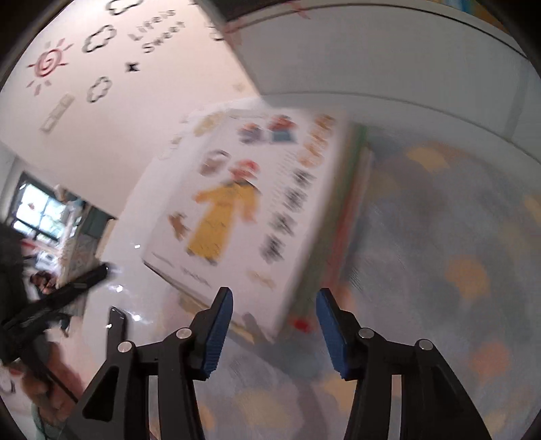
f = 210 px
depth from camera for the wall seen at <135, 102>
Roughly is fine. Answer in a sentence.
The wall seen at <135, 102> has a depth from the camera of 91 cm.
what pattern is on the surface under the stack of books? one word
dots
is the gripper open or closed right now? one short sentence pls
The gripper is open.
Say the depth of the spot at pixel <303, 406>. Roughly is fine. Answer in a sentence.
The estimated depth of the spot at pixel <303, 406> from the camera is 10 cm.
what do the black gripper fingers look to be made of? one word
plastic
